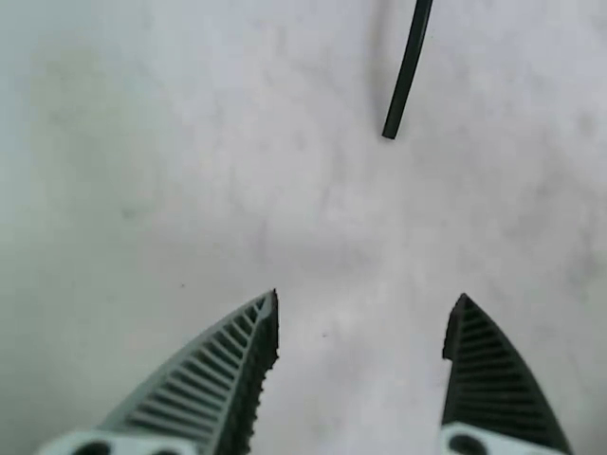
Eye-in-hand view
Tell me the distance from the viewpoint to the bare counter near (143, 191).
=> About 16.8 centimeters
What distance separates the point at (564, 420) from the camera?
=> About 14.9 centimeters
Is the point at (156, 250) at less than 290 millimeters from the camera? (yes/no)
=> Yes
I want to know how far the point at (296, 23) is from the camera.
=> About 16.2 centimeters
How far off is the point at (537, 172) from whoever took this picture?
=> About 15.1 centimeters
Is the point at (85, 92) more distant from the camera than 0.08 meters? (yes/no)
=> Yes
